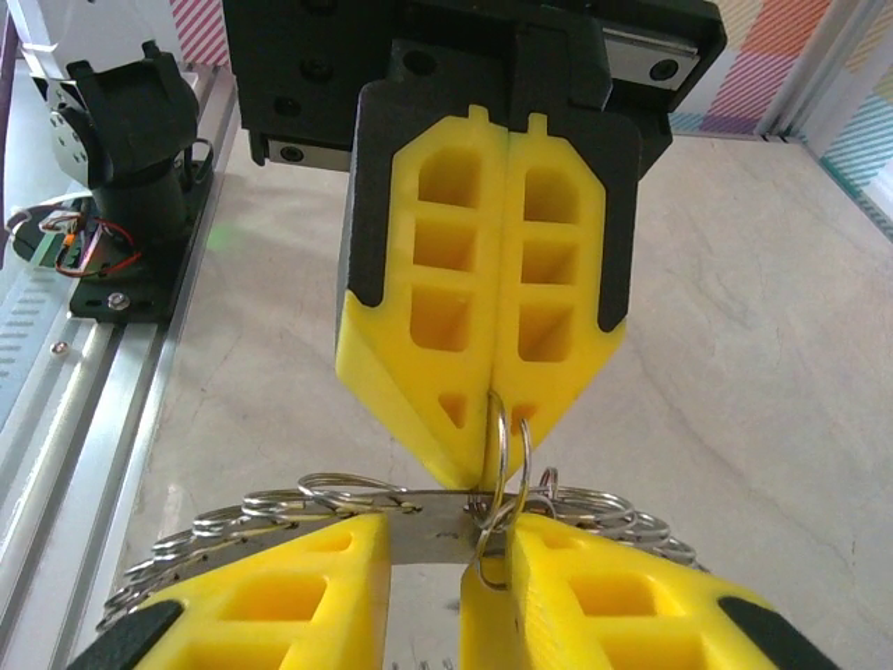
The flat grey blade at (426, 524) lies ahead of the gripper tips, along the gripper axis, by 0.9 cm.
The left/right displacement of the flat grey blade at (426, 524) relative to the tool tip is 0.4 cm left.
